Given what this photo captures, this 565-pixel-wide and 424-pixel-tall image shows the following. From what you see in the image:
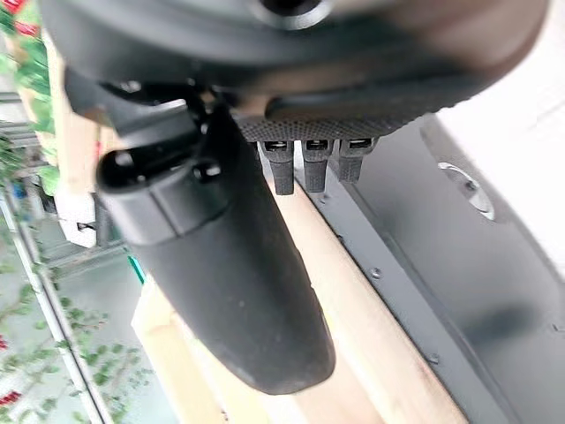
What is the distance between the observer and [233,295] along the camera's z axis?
0.069 metres

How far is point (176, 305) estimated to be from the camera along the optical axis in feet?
0.236

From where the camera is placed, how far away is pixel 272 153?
0.123 meters

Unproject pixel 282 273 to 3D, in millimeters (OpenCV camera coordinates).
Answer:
(0, 15, 77)

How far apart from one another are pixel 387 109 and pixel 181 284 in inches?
2.55

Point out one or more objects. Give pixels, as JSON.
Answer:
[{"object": "grey platform", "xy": [494, 327]}]

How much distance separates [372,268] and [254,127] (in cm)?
24.5

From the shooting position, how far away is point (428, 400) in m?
0.239

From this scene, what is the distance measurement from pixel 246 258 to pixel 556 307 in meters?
0.635

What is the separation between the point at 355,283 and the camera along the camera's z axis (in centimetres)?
26.7

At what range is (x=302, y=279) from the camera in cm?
8.5

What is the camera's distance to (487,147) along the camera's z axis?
1.513ft

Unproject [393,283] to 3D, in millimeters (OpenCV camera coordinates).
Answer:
(121, 67, 286)

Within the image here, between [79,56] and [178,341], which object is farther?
[178,341]

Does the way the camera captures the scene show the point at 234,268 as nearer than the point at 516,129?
Yes

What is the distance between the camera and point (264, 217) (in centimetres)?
7.0

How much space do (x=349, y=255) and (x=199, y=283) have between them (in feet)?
0.775

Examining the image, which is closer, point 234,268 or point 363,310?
point 234,268
